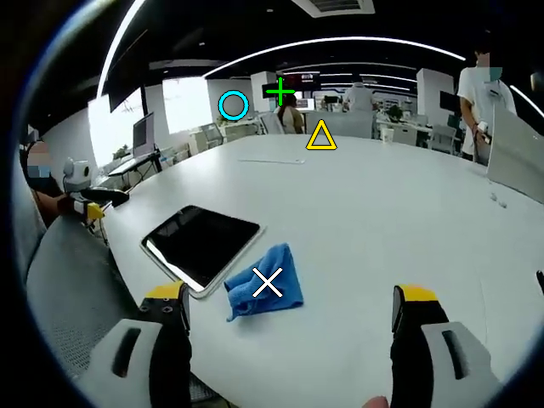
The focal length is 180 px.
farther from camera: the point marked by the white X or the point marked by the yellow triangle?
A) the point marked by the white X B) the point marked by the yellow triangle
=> B)
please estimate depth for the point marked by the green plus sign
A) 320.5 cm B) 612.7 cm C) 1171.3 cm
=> A)
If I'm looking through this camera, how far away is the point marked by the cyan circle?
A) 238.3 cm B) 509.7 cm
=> B)
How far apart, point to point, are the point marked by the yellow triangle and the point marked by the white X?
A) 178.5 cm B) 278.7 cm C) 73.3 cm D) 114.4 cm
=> D)
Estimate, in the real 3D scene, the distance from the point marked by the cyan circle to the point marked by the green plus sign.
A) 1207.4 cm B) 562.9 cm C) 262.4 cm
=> C)
